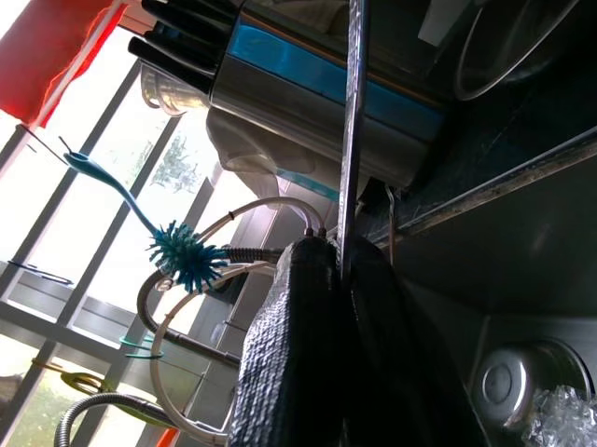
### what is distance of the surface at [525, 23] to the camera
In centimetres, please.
28.2

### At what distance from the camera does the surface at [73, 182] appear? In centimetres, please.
62.7

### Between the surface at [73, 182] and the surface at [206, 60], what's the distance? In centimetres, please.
39.5

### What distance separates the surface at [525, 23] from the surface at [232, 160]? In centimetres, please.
35.2

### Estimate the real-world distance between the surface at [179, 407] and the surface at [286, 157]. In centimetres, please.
39.1

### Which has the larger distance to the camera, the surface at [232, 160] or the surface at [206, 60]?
surface at [232, 160]

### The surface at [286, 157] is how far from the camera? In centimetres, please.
47.0

